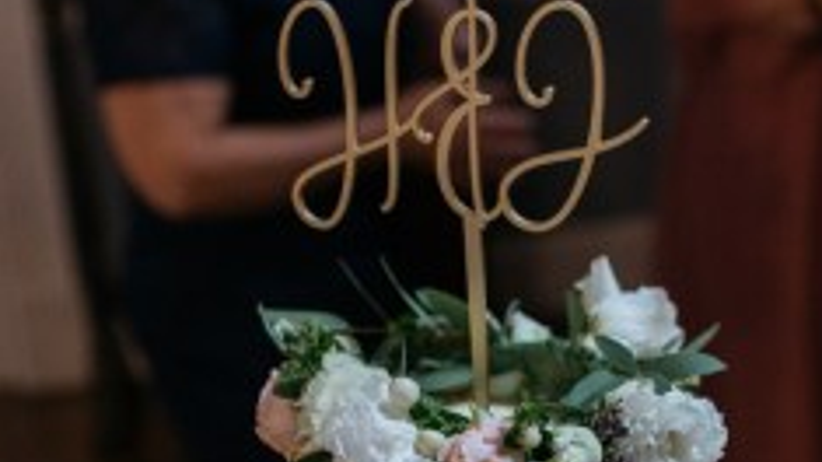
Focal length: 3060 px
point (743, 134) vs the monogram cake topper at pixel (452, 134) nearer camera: monogram cake topper at pixel (452, 134)
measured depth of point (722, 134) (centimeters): 196
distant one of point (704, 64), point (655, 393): point (704, 64)
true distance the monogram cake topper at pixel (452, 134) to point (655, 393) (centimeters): 26
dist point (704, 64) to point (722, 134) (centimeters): 5
